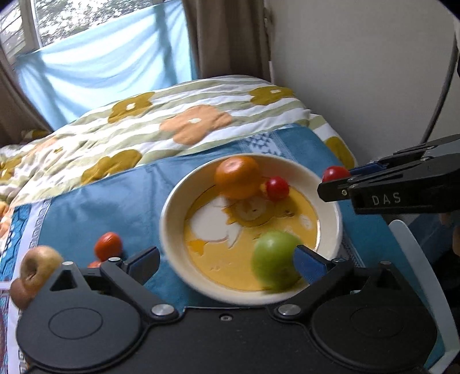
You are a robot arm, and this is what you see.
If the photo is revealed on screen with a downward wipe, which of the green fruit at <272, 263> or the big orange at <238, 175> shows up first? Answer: the big orange
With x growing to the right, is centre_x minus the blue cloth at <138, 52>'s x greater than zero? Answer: yes
